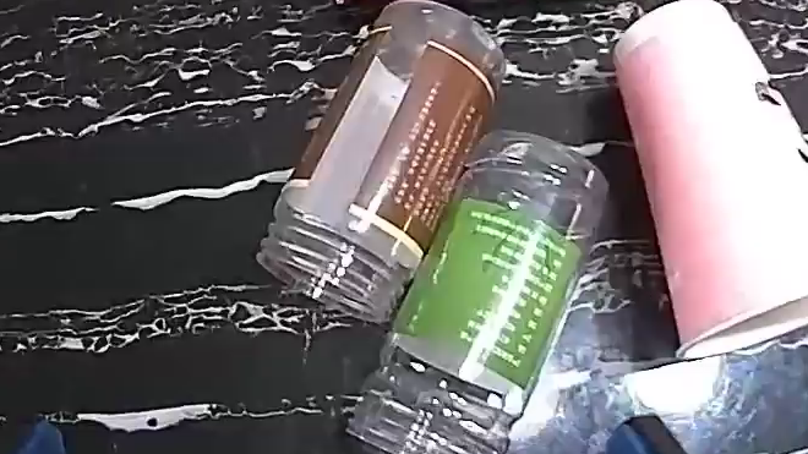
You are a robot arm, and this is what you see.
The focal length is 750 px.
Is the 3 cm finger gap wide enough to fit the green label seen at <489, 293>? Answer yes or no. no
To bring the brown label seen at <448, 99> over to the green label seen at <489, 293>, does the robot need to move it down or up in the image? down
